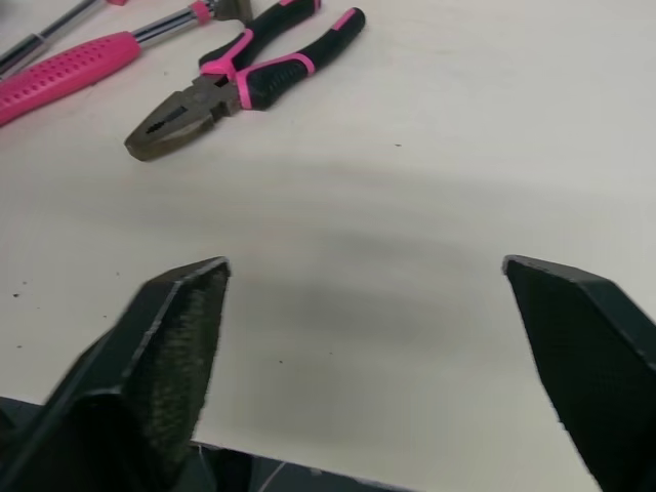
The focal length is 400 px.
Prompt: From the camera, how far is the pliers at (238, 81)? No need to be exact.
Response: 20 centimetres

Prompt: What's the distance from my viewpoint to the spot at (529, 330)? No need to be exact.
Response: 9 centimetres

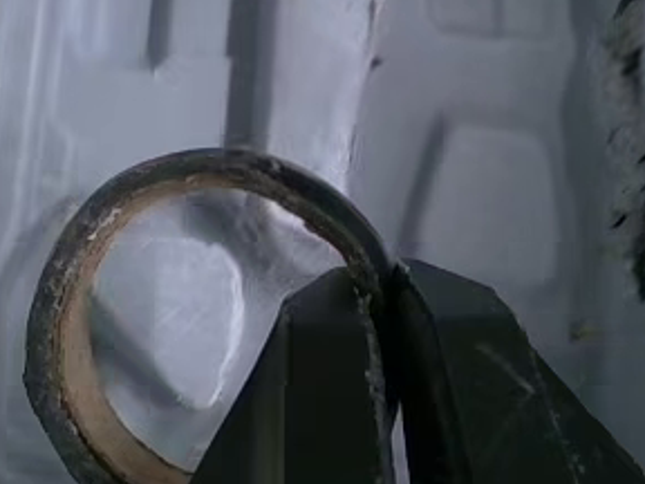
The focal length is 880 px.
Prompt: From the camera, how far is the black tape roll at (54, 368)? No need to be exact.
Response: 10 centimetres

Prompt: What's the distance from my viewpoint to the spot at (413, 211)? No need to be exact.
Response: 15 centimetres

